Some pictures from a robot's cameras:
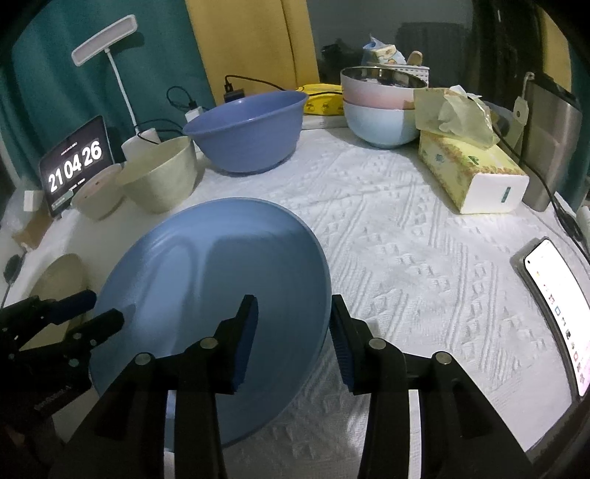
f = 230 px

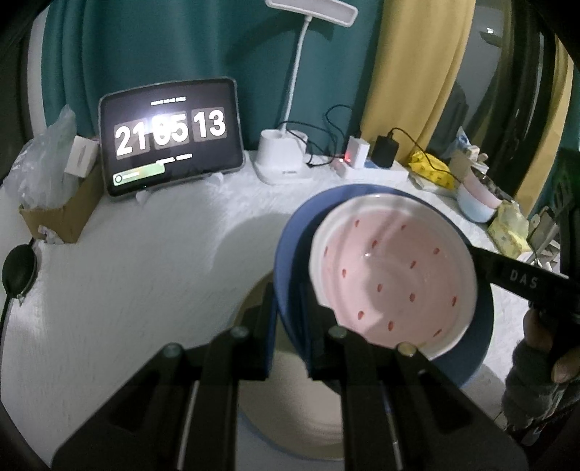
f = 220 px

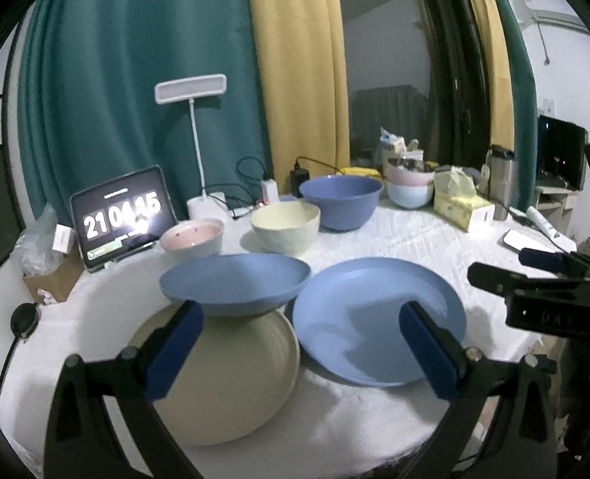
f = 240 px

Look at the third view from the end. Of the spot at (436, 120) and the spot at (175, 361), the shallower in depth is the spot at (175, 361).
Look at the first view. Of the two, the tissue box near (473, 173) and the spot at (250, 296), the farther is the tissue box near (473, 173).
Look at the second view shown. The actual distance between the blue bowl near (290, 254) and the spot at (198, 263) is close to 15.1 cm.
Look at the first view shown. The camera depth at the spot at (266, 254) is 16.5 cm.
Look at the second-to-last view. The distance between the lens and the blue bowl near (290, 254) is 13.4 cm.
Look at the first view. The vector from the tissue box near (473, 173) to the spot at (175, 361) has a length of 23.4 cm.
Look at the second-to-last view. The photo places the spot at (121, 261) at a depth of 21.6 cm.
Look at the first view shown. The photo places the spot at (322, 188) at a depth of 23.9 cm.
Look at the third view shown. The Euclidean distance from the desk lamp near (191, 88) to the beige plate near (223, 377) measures 50.5 cm.
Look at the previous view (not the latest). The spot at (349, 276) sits 17.4 cm from the camera.
